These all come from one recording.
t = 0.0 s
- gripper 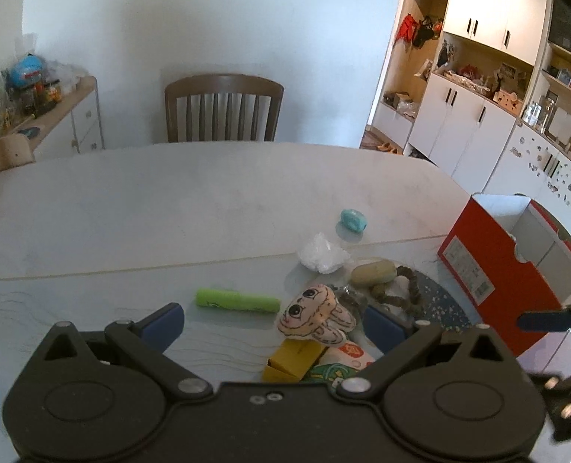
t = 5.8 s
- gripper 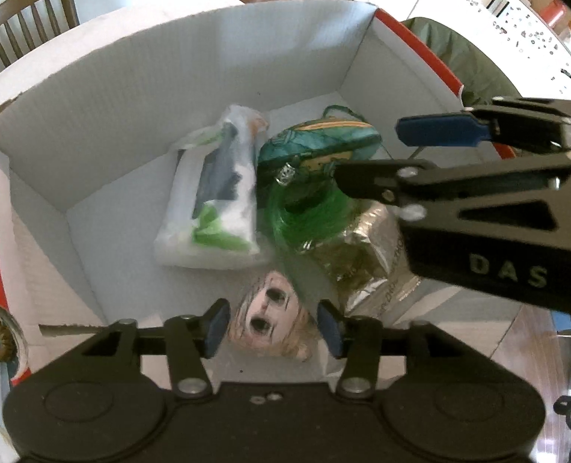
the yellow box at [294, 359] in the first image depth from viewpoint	8 inches
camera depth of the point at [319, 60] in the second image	8 inches
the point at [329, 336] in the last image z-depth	4 inches
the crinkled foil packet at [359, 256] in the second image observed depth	6 inches
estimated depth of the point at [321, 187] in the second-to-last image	18 inches
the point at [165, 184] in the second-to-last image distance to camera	15 inches
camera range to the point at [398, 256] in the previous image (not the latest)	14 inches
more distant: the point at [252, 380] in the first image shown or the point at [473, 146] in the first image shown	the point at [473, 146] in the first image shown
